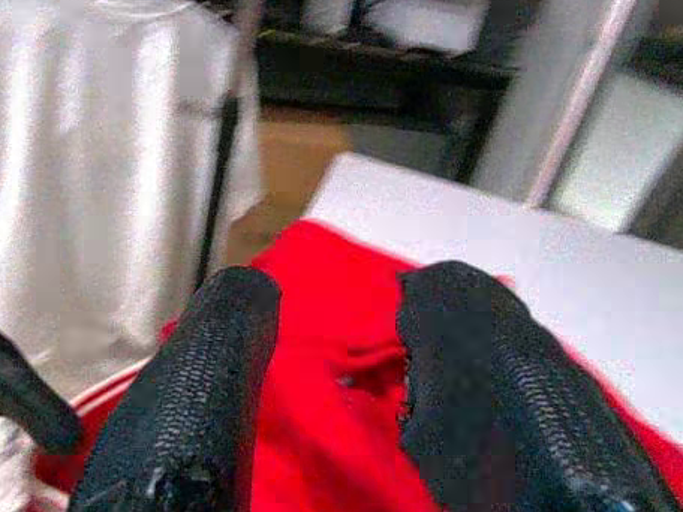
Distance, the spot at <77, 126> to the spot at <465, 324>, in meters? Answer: I'd say 0.79m.
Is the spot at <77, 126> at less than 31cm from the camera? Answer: no
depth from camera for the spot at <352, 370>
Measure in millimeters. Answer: Around 325mm.
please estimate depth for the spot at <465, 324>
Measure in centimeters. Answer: 8cm.
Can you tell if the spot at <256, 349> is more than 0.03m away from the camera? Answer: yes
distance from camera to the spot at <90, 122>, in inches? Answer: Its depth is about 30in.
